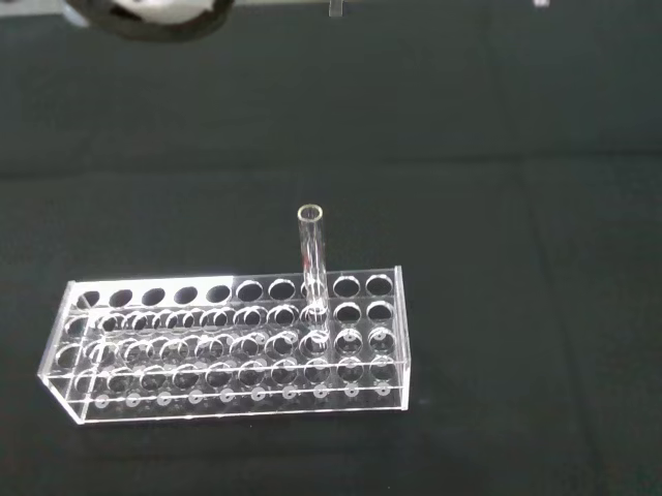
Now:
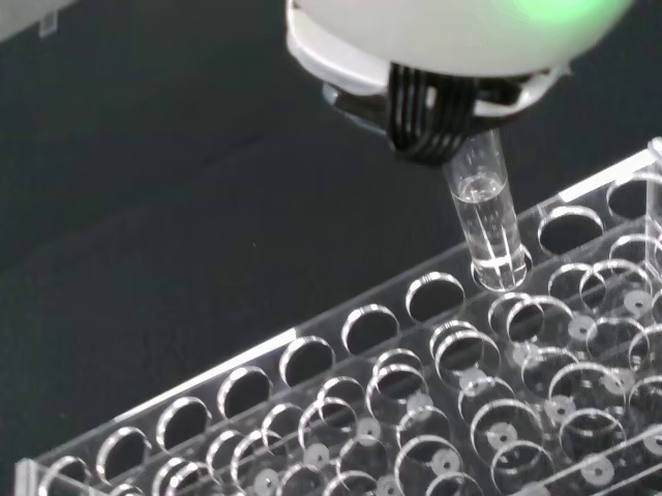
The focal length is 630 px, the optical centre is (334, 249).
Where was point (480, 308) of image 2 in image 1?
[299, 305]
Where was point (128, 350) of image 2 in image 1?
[127, 252]
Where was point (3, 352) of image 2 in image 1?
[53, 221]
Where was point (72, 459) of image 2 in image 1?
[94, 290]
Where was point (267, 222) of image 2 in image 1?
[232, 217]
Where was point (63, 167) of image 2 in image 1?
[128, 124]
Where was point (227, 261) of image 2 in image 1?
[201, 228]
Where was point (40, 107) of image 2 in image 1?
[127, 74]
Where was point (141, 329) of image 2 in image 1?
[139, 243]
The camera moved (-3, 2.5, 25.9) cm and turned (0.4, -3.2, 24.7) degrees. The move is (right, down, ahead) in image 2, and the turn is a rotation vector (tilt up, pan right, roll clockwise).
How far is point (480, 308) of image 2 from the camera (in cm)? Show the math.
Match in image 1: (299, 305)
Lens distortion: small
Corrected for the turn = (299, 305) rotated by (-0.4, 3.2, -24.7) degrees = (361, 311)
Parallax in x = 361 - 480 = -119 px
Pixels from centre = 361 - 334 = 27 px
Depth = (focal length × move right - pixels from centre × move ahead) / parallax = (630 × (-3) - 27 × 25.9) / (-119) = (-1890 - 699.3) / (-119) = -2589.3 / (-119) = 21.8 cm
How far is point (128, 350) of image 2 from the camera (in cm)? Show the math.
Match in image 1: (127, 252)
Lens distortion: small
Corrected for the turn = (127, 252) rotated by (-0.4, 3.2, -24.7) degrees = (185, 334)
Parallax in x = 185 - 128 = 57 px
Pixels from centre = 185 - 334 = -149 px
Depth = (focal length × move right - pixels from centre × move ahead) / parallax = (630 × (-3) - (-149) × 25.9) / 57 = (-1890 - (-3859.1)) / 57 = 1969.1 / 57 = 34.5 cm
